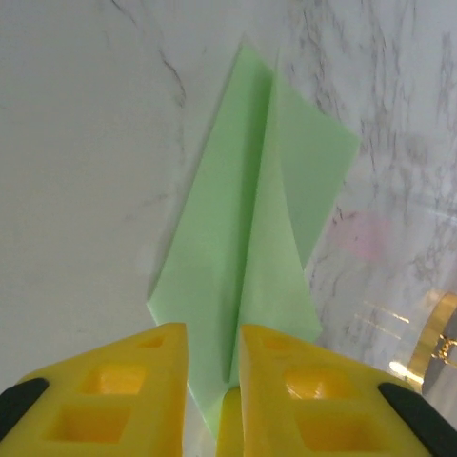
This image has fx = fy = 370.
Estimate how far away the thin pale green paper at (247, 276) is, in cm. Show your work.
True span: about 15.6 cm
Edges: (199, 410), (310, 105)
Apparent span = sqrt((310 - 199)^2 + (410 - 105)^2) = 325 px
Depth = focal length * true span / apparent span = 370 * 15.6 / 325 = 17.8 cm
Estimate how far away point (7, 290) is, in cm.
10.3
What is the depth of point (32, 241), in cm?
10.3
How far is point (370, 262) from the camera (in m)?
0.284
